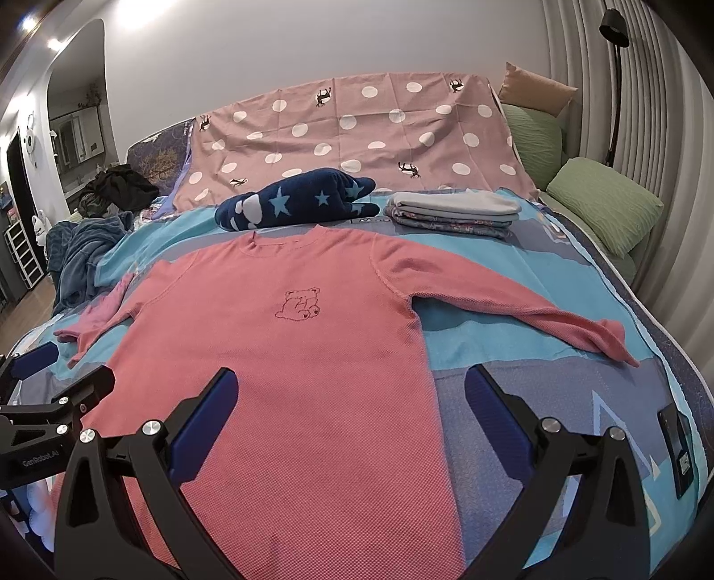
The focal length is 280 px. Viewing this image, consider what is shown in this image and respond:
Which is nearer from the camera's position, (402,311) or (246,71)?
(402,311)

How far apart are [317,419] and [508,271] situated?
0.32 metres

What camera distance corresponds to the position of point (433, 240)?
0.40 meters

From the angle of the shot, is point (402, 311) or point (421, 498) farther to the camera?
point (402, 311)

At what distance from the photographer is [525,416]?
68 millimetres

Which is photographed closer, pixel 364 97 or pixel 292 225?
pixel 292 225

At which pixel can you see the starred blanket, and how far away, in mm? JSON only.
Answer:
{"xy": [294, 201], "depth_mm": 484}

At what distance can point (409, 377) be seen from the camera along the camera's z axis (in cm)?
21.3

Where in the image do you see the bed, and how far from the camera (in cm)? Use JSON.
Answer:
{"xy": [535, 357], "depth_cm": 22.3}

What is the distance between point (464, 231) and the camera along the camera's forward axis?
423 mm

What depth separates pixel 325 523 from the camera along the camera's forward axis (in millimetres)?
122

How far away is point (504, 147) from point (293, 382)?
1.16 m

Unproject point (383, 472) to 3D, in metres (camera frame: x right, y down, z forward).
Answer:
(0.019, 0.117, 0.148)

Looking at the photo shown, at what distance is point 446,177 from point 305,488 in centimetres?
92.7

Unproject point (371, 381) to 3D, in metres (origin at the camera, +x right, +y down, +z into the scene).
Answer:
(0.014, 0.073, 0.212)

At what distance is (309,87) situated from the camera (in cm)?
96.9

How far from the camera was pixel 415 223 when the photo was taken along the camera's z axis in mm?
428

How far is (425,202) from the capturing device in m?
0.41

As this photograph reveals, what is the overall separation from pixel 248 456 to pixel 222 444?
25mm
